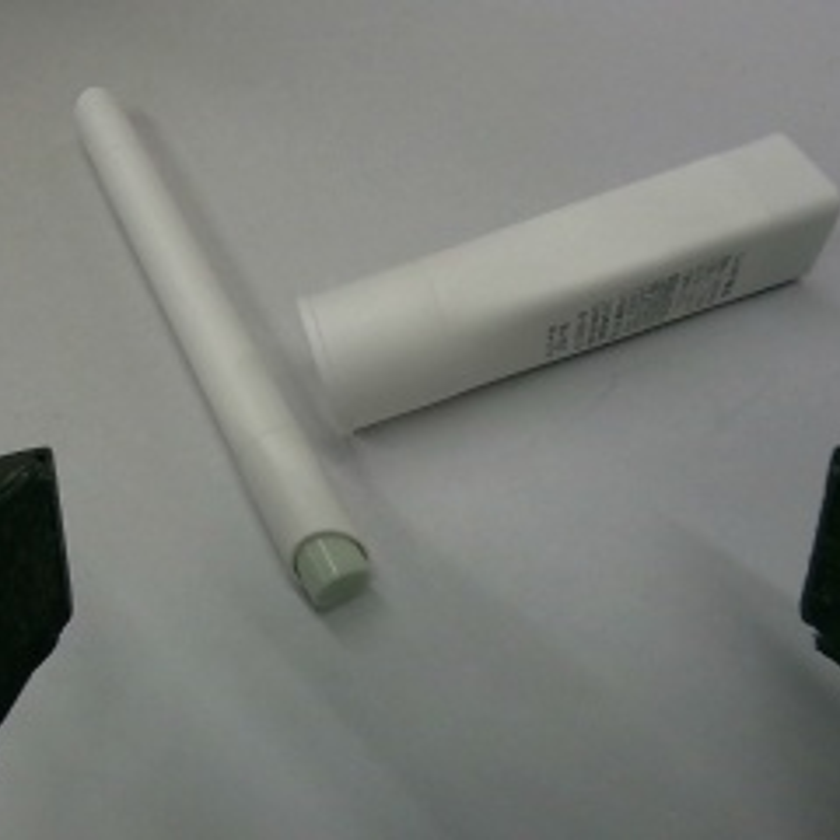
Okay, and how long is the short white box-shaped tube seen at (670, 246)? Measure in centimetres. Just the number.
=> 8.7
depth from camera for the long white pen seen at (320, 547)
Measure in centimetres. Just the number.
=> 11.6
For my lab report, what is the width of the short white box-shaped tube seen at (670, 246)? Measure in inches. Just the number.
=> 0.9
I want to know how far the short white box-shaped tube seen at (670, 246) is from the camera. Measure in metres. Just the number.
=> 0.121
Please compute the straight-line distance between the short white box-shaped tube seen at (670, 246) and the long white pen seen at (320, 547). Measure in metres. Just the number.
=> 0.073
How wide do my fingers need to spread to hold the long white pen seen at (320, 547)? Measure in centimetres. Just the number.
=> 1.1
